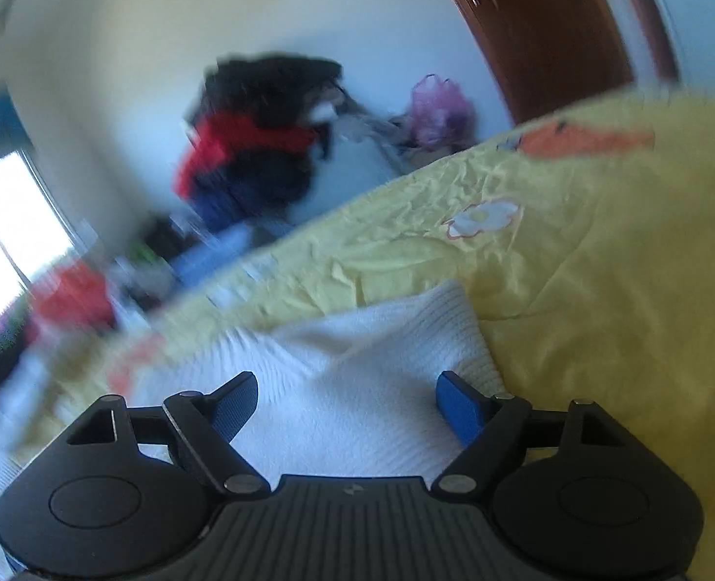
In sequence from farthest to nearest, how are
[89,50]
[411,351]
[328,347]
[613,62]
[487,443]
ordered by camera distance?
[89,50] → [613,62] → [328,347] → [411,351] → [487,443]

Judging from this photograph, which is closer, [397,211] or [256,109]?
[397,211]

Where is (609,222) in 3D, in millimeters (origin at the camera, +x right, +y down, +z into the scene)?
(154, -42, 179)

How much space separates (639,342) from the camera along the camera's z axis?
0.12 m

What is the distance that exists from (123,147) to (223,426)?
2.79 m

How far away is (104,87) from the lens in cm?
178.7

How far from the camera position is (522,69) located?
149.7cm

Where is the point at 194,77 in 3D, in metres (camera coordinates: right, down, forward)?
(-0.991, -1.297, 1.754)

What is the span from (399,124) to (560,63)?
0.99 m

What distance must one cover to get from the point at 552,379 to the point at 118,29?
2.82 m

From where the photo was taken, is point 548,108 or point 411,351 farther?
point 548,108

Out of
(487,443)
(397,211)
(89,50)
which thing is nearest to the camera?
(487,443)

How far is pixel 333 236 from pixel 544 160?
24.2cm

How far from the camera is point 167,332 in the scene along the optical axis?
490 mm

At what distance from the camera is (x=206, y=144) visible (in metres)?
1.32

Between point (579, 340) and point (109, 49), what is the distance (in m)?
2.87

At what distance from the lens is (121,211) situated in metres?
2.25

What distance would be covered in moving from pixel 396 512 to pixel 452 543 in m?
0.01

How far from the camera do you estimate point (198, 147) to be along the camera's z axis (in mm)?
1356

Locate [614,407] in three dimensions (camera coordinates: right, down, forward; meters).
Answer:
(0.096, 0.044, 0.104)

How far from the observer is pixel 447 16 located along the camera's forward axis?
1429mm

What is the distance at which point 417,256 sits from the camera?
0.899ft
